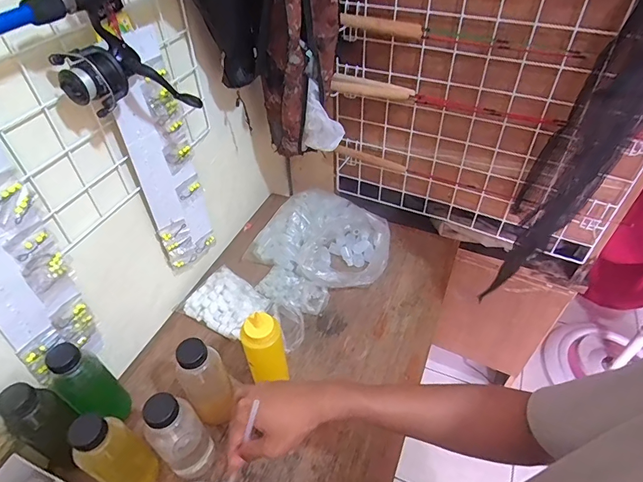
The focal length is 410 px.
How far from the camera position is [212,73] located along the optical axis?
71.6cm

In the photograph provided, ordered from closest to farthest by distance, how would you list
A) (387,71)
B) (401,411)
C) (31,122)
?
(401,411) → (31,122) → (387,71)

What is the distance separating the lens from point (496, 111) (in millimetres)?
749

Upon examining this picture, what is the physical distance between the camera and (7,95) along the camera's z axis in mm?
434

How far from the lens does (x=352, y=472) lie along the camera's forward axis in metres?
0.601

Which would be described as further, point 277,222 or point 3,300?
point 277,222

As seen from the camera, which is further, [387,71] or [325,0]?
[387,71]

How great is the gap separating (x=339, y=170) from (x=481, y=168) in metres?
0.336

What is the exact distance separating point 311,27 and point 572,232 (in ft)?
2.118

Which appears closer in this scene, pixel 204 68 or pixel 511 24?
pixel 511 24

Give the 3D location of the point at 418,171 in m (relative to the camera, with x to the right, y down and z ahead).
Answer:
(0.217, -0.156, 0.913)

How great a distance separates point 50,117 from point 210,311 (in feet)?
1.412

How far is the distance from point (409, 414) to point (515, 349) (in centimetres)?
89.2

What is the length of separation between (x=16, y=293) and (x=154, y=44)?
360mm

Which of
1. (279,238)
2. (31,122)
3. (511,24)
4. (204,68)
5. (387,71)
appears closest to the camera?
(31,122)

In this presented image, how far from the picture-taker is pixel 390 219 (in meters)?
1.058

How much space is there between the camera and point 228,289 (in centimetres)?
80.6

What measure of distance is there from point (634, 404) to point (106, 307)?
0.679 meters

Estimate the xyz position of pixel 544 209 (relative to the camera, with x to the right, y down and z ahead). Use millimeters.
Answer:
(454, -65, 825)

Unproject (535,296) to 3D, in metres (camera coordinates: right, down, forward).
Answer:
(0.526, 0.137, 1.000)

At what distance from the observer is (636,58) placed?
0.600 meters

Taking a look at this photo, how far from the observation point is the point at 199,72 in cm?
69.3

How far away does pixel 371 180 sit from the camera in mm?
993
